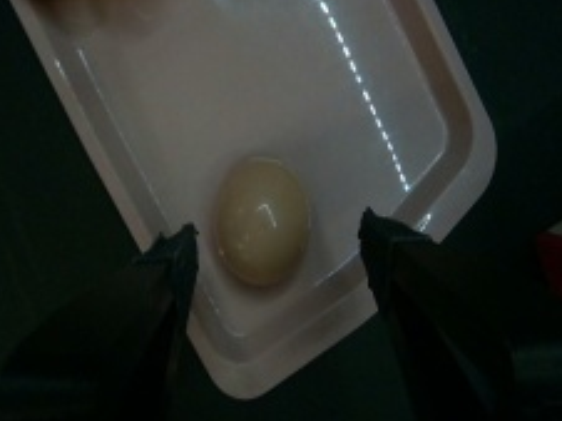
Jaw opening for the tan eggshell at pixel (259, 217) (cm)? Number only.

3.9

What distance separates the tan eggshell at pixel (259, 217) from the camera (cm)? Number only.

16.1

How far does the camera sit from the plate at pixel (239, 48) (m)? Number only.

0.183

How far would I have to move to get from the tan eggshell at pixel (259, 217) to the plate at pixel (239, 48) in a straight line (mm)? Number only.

63

